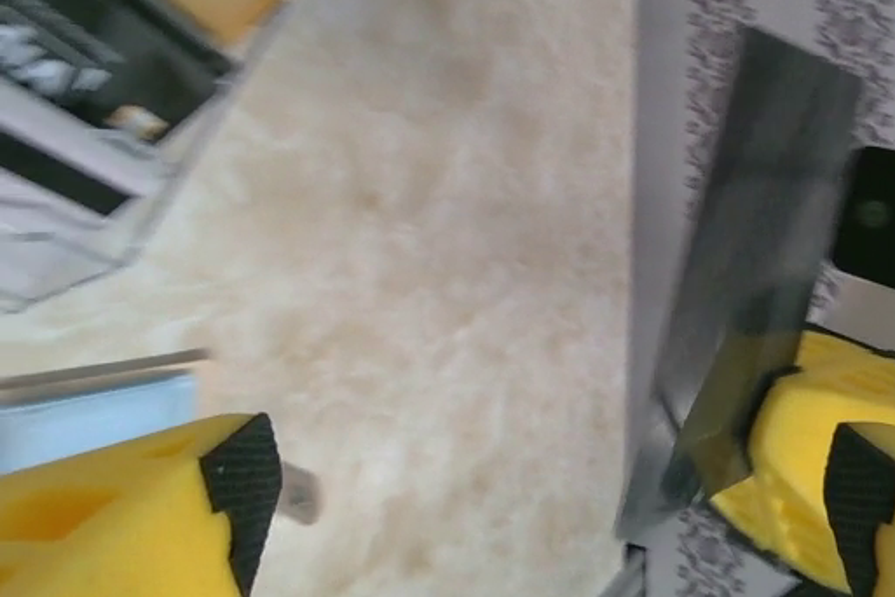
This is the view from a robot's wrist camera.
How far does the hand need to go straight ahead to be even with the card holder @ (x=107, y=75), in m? 0.121
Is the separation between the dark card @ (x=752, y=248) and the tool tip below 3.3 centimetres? No.
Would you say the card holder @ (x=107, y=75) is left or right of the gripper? left
